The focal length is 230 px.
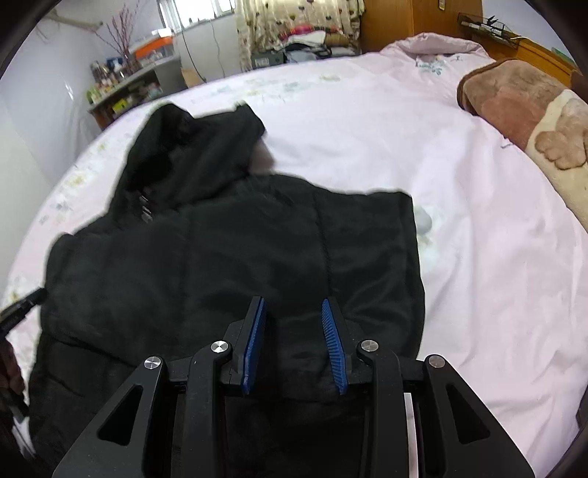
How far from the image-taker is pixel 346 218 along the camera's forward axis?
0.143 meters

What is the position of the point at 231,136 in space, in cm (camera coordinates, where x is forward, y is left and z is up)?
(23.1, 7.0, 12.6)

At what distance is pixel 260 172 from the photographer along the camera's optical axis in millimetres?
289

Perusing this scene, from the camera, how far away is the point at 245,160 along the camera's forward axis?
0.229m

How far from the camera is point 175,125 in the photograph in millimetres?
322

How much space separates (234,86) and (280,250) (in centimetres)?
76.6

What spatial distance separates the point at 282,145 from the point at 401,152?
0.581 ft

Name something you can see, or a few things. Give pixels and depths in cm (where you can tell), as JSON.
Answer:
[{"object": "jacket", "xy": [221, 257], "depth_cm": 13.0}, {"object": "brown plush blanket", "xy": [515, 107]}]

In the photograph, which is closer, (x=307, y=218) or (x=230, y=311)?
(x=230, y=311)

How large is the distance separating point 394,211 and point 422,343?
0.335ft

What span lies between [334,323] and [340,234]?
0.208ft

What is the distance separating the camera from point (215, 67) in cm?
127.4

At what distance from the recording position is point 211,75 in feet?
4.367

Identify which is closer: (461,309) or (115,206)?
(461,309)

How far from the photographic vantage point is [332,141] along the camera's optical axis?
0.309m

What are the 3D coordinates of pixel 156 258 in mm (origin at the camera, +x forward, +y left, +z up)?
(136, 93, -7)

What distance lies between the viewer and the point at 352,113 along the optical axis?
36.1 centimetres

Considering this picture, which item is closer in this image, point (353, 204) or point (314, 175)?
point (353, 204)
